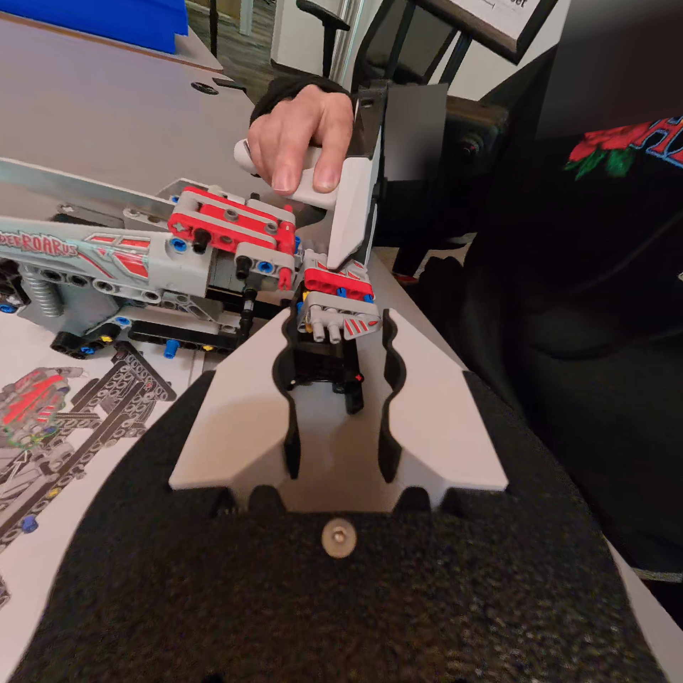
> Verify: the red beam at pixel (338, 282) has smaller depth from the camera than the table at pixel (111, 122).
Yes
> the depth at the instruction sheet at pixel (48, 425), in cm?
About 13.0cm
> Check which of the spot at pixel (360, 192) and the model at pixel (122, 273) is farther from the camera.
The spot at pixel (360, 192)
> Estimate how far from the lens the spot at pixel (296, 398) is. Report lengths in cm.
About 18.0cm
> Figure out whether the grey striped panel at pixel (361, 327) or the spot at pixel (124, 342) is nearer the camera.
The grey striped panel at pixel (361, 327)
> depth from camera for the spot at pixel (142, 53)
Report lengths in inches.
About 15.9in
